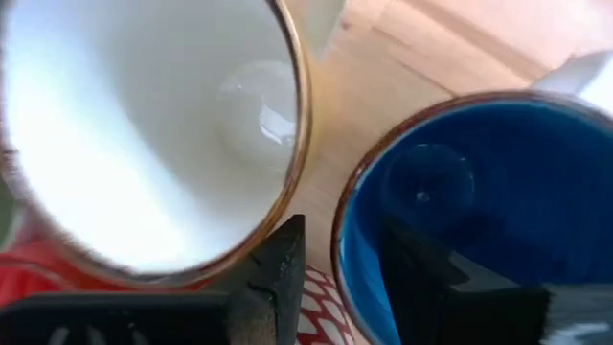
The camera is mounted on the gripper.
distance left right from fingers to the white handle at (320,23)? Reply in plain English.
It comes to 0.5 cm to the left.
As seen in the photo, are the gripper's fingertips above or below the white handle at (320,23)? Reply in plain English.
In the photo, the gripper's fingertips are below the white handle at (320,23).
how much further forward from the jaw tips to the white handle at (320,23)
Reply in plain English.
15.0 cm along the approach axis.
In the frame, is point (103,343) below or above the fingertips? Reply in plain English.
Point (103,343) appears below the fingertips in the frame.
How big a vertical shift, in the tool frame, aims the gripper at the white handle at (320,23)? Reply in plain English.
Shift 7.9 cm up to line up.
